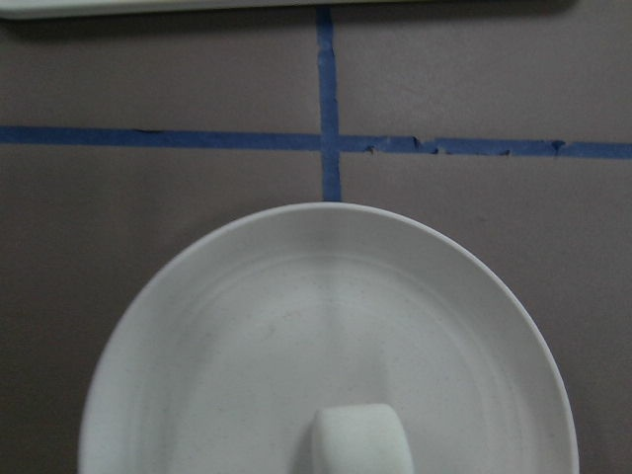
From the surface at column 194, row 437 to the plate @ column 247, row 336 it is 4.9 centimetres.
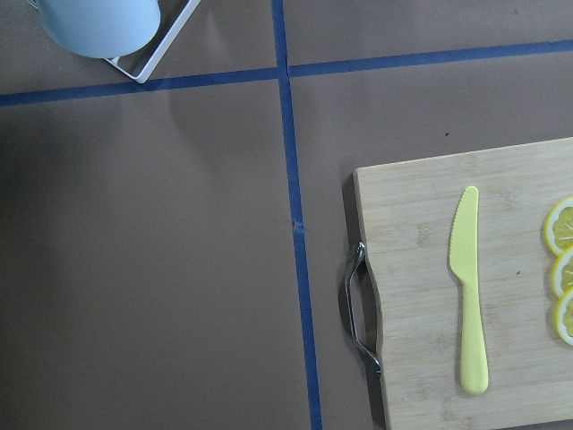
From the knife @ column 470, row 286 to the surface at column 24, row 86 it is 42.3 centimetres.
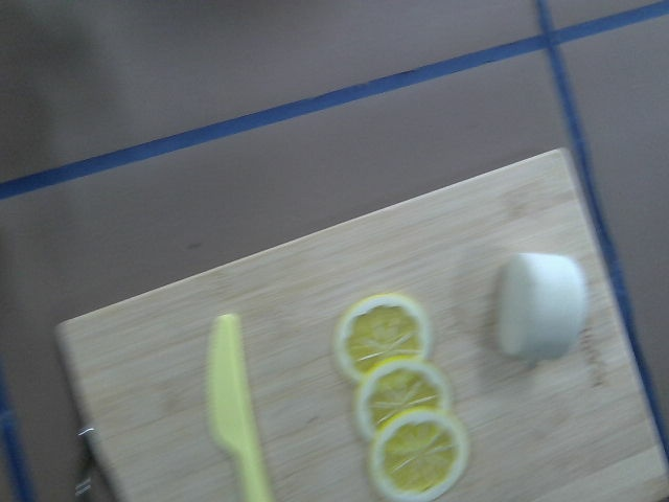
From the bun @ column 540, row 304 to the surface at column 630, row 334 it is 10.4 centimetres.
